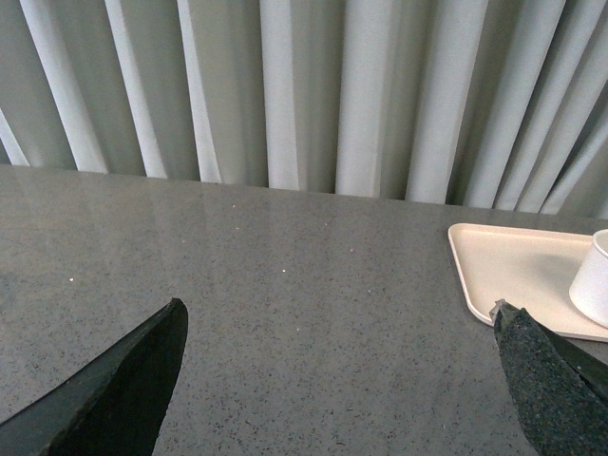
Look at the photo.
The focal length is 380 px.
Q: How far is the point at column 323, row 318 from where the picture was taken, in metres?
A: About 0.431m.
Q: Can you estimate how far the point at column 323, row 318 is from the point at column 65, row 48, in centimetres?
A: About 63.6cm.
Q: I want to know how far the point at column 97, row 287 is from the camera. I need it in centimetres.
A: About 47.0cm.
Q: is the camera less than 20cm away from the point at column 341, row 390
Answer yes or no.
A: No.
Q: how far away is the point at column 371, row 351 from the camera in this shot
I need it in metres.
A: About 0.392m.
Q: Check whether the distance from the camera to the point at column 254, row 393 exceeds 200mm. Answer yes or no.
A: Yes.
